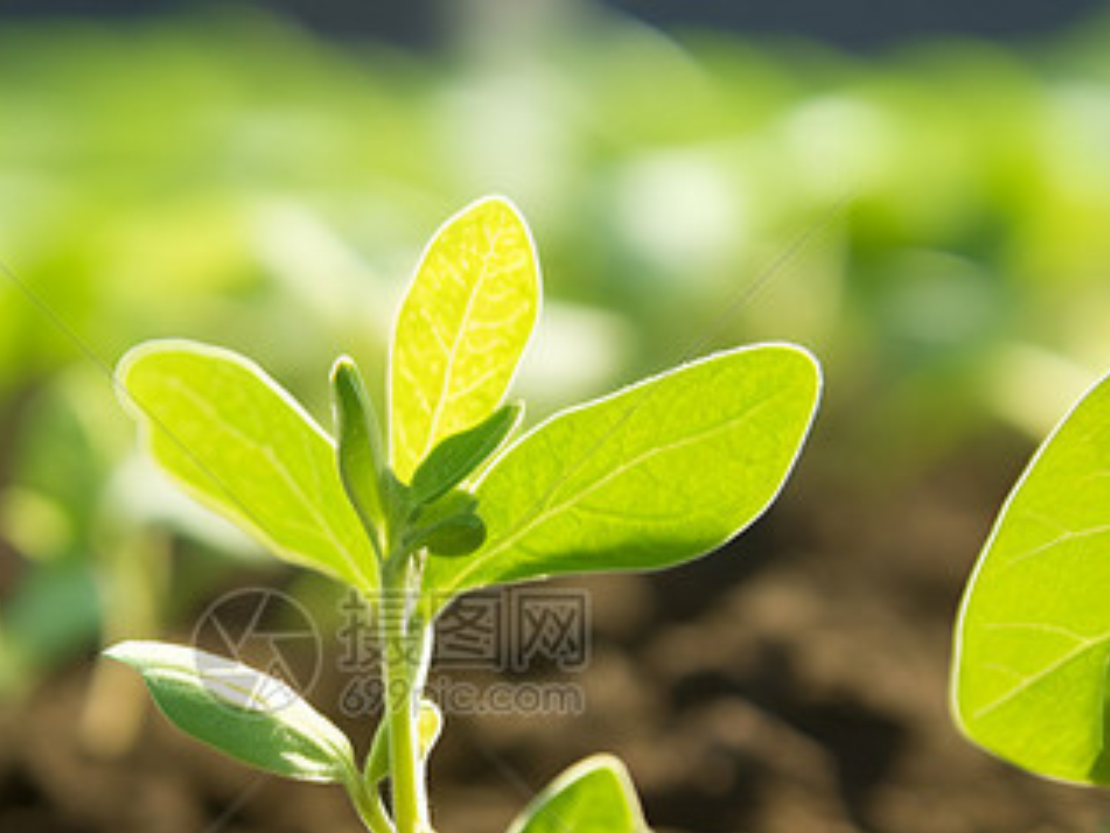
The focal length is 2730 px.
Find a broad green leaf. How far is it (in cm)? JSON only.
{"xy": [642, 470], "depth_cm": 34.2}
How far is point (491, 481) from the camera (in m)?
0.347
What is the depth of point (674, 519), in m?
0.344
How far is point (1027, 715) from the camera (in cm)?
35.4
